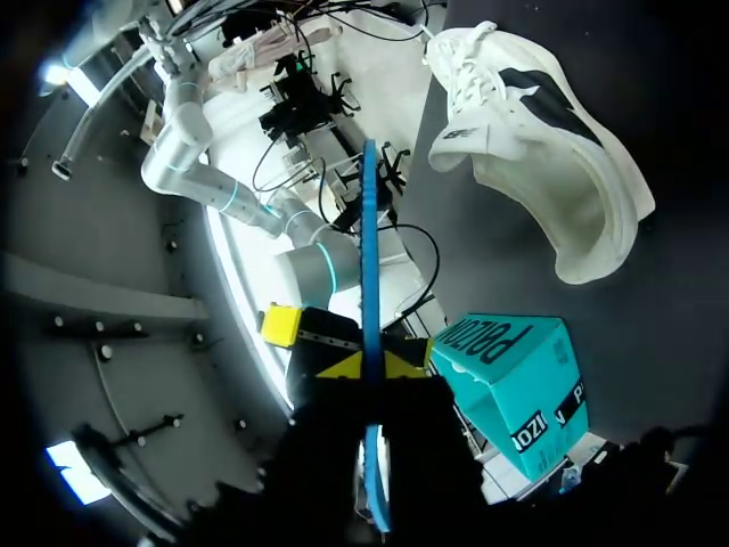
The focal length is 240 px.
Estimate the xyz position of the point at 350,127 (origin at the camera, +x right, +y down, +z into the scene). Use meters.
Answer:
(-0.269, -2.051, 3.053)

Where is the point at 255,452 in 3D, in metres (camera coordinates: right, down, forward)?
(-1.534, 2.503, 2.260)

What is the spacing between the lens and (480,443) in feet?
7.92

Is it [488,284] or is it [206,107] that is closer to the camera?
[488,284]

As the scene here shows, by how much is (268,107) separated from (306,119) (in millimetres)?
2470

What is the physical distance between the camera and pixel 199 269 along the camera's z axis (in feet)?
9.71

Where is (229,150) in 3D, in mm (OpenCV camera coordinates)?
(-2527, -2131, 3444)

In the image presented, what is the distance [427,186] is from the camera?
1.665ft

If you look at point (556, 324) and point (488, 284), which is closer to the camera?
point (556, 324)

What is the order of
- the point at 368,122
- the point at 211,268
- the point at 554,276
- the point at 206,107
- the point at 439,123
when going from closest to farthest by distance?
the point at 554,276 → the point at 439,123 → the point at 368,122 → the point at 211,268 → the point at 206,107

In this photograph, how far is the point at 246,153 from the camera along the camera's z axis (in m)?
3.46

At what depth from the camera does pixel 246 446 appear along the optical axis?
87.58 inches

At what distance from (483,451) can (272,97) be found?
21.836 ft

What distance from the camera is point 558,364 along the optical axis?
25.5cm

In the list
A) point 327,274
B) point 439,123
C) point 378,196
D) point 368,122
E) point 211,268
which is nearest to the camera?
point 439,123

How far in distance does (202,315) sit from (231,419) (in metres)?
1.49

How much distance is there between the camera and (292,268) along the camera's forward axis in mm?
403

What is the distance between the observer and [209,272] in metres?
2.96

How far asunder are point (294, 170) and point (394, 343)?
12.101ft

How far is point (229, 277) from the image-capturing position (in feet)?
9.82

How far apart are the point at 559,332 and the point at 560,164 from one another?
277 millimetres

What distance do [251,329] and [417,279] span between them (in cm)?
237.5

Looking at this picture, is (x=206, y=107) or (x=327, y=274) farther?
(x=206, y=107)
